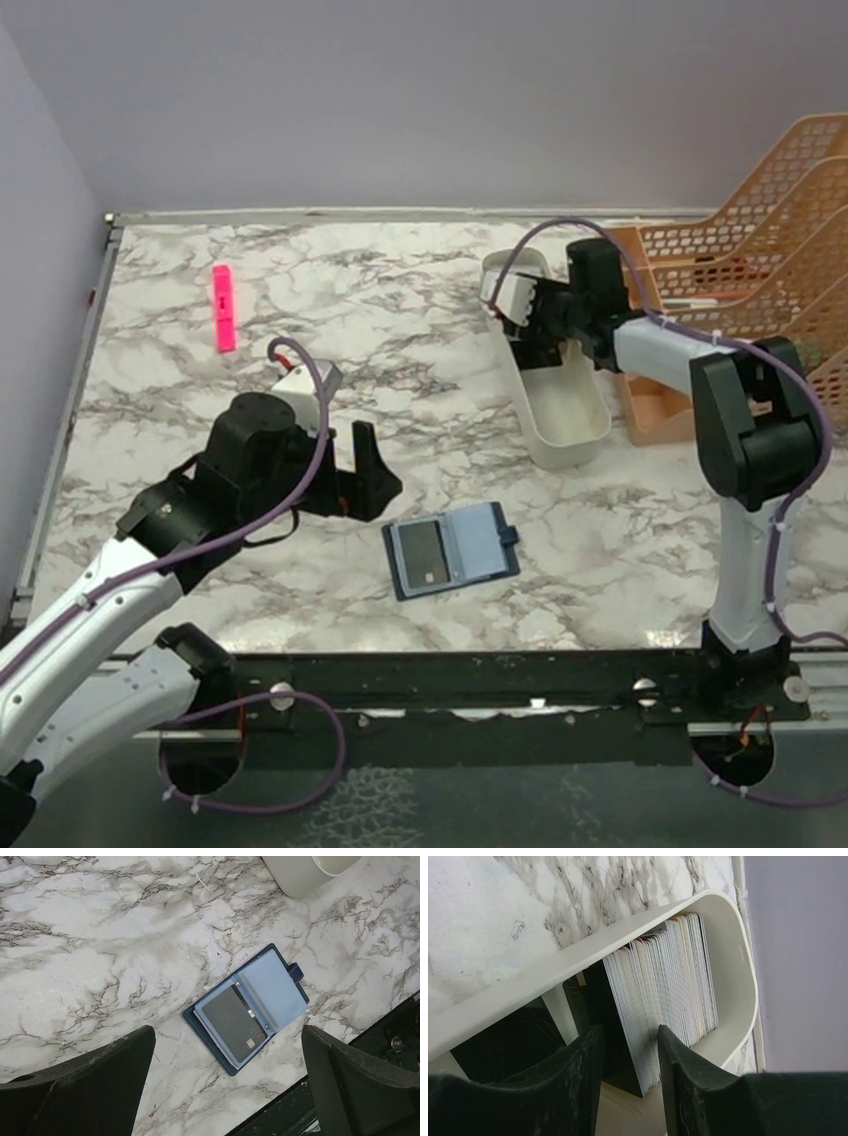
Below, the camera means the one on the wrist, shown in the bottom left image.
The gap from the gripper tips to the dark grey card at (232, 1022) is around 16.4 centimetres.
